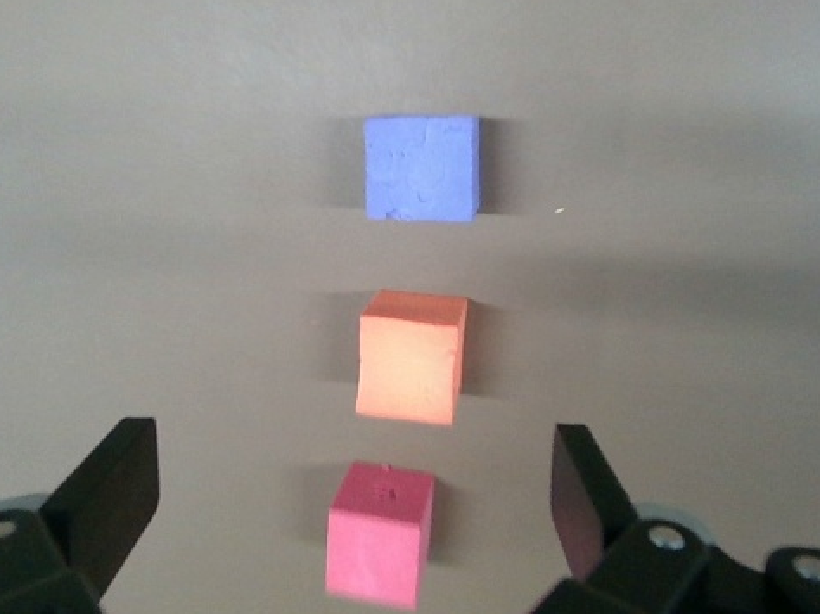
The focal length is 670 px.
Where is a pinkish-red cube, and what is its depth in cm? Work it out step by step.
Location: (381, 552)
Edge pixels: (328, 526), (427, 543)
Span in pixels = √((427 − 328)² + (543 − 526)²) = 100 px
True span ≈ 6.3 cm
Depth = focal length × true span ÷ span in pixels = 670 × 6.3 ÷ 100 = 42.2 cm
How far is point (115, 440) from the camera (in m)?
0.136
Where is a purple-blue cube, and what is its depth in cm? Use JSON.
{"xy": [424, 172], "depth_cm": 37.2}
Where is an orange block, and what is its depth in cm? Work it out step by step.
Location: (414, 357)
Edge pixels: (359, 352), (462, 362)
Span in pixels = √((462 − 359)² + (362 − 352)²) = 103 px
True span ≈ 5.8 cm
Depth = focal length × true span ÷ span in pixels = 670 × 5.8 ÷ 103 = 37.7 cm
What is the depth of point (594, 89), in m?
0.404
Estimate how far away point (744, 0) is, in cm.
38.1
